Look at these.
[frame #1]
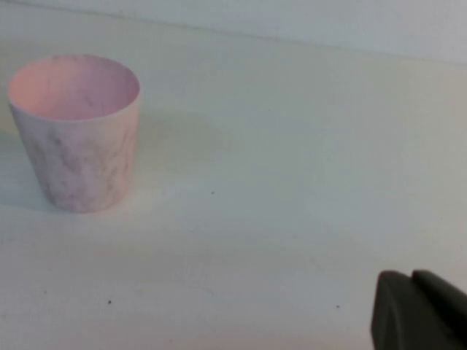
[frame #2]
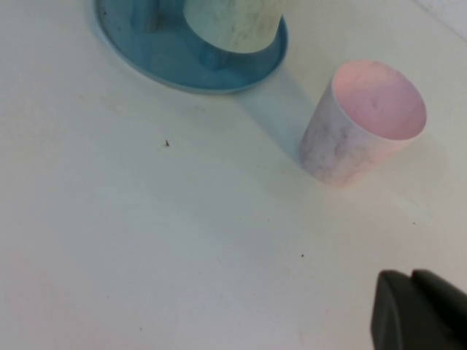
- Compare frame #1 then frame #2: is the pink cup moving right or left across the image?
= right
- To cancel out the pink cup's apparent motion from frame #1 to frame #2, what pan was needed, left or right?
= right
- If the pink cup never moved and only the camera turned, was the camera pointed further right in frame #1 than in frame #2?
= yes
